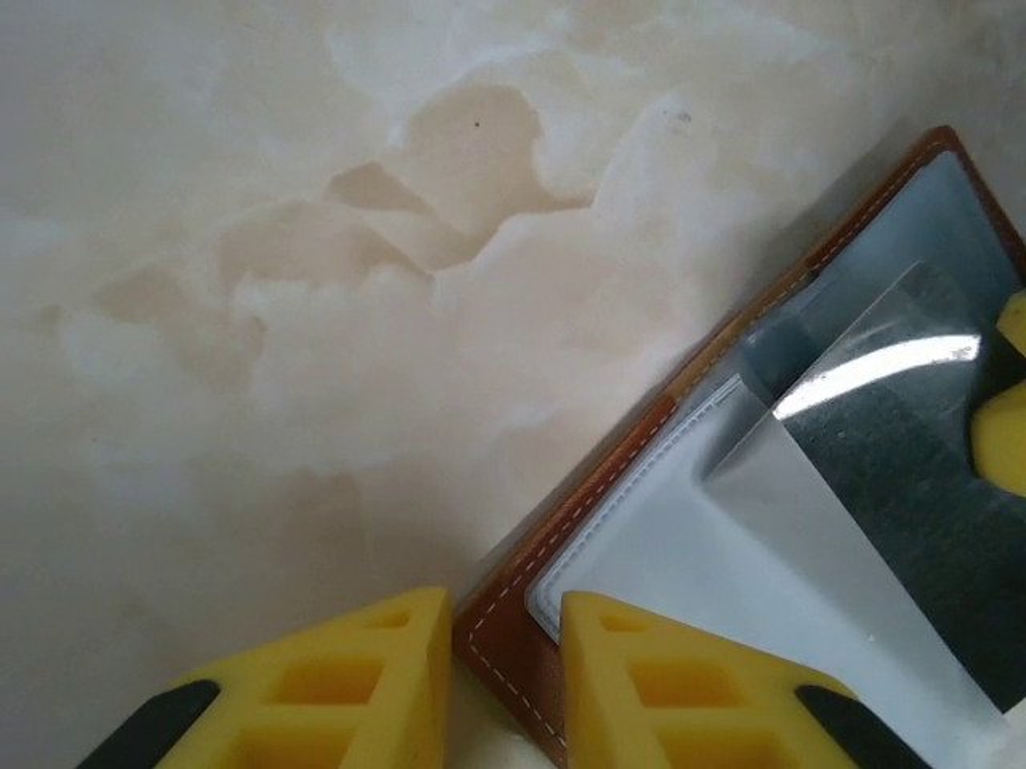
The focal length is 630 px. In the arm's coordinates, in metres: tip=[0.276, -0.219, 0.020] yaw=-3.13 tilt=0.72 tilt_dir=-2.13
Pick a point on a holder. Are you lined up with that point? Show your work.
Holder: pixel (642, 513)
Going straight down, the gripper lands at: (493, 612)
Offset right in the image ≈ 0.026 m
Offset up in the image ≈ 0.015 m
Image right, in the arm's axes = (cos(yaw), sin(yaw)) = (cos(-3.13), sin(-3.13)) = (-1.000, -0.012)
Image up, in the arm's axes = (-sin(yaw), cos(yaw)) = (0.012, -1.000)
Move = offset right × image right + offset up × image up = 0.026 × (-1.000, -0.012) + 0.015 × (0.012, -1.000) = (-0.026, -0.015) m
Target = tip + move = (0.276, -0.219) + (-0.026, -0.015) = (0.250, -0.234) m
Distance to move = √((-0.026)² + (-0.015)²) = 0.030 m
Lined up (within 0.02 m)? 0.030 ≥ 0.02, so no
